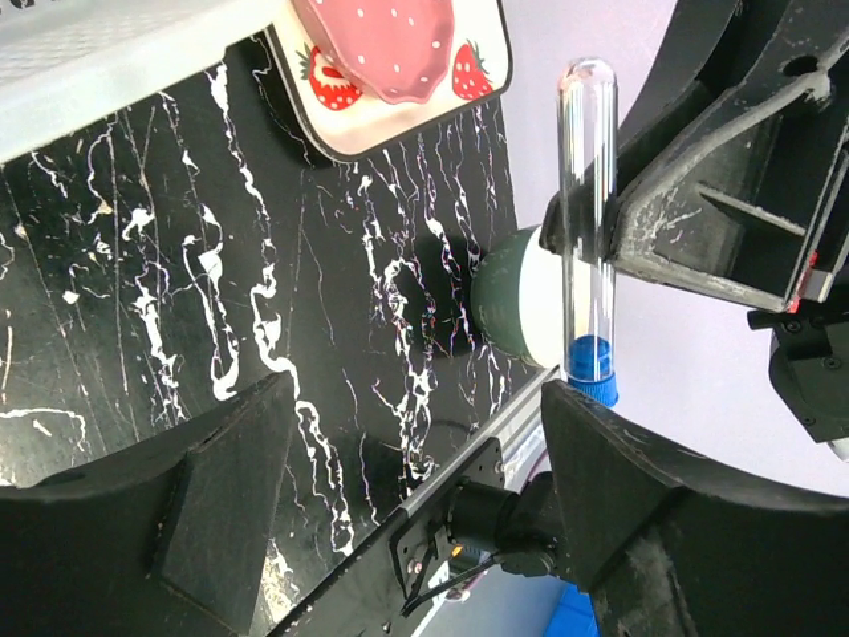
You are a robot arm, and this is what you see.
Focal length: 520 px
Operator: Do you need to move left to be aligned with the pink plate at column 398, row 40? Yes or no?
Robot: Yes
